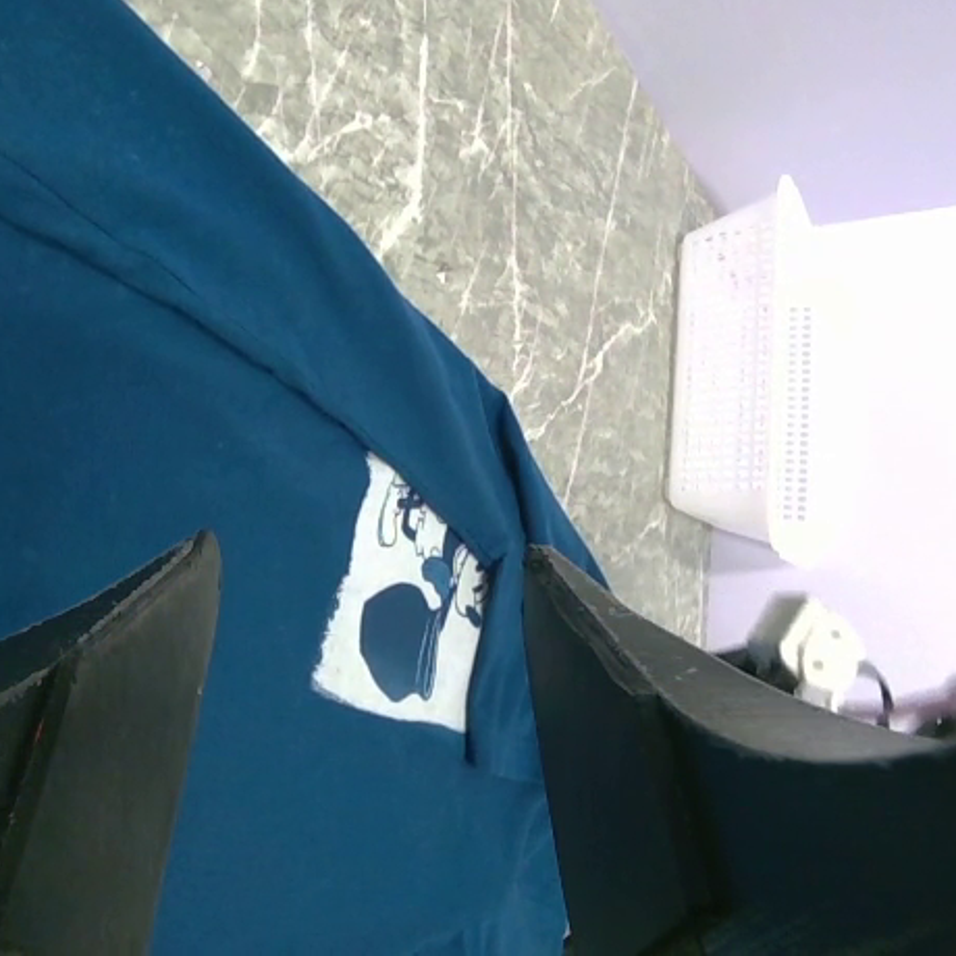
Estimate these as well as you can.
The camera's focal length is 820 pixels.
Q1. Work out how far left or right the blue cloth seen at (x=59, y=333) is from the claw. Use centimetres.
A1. In the left-right direction, the blue cloth is displaced from the claw by 10.4 centimeters left.

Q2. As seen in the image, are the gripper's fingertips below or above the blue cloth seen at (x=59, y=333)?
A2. In the image, the gripper's fingertips are below the blue cloth seen at (x=59, y=333).

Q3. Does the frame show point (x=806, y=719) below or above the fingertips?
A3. In the frame, point (x=806, y=719) is below the fingertips.

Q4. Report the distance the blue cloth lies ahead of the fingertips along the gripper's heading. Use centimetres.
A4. The forward offset of the blue cloth from the gripper's fingertips along the gripper's axis is 11.2 centimeters.

